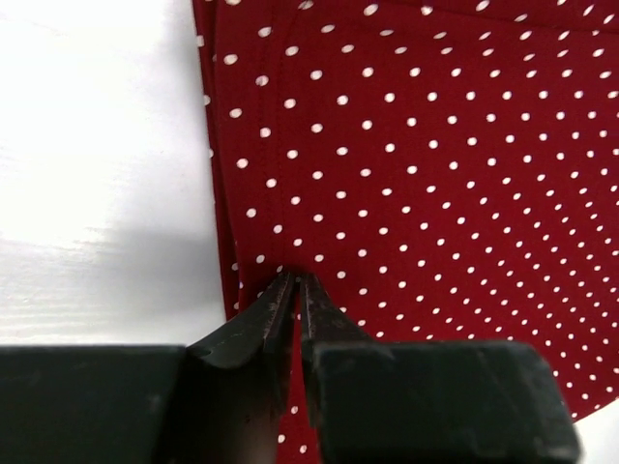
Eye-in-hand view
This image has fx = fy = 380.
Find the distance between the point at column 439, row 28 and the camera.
5.2 in
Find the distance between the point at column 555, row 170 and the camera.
6.5 in
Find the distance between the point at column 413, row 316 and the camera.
6.8 in
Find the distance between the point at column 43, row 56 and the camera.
4.1 in
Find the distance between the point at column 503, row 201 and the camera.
6.5 in
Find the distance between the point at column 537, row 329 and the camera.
7.8 in
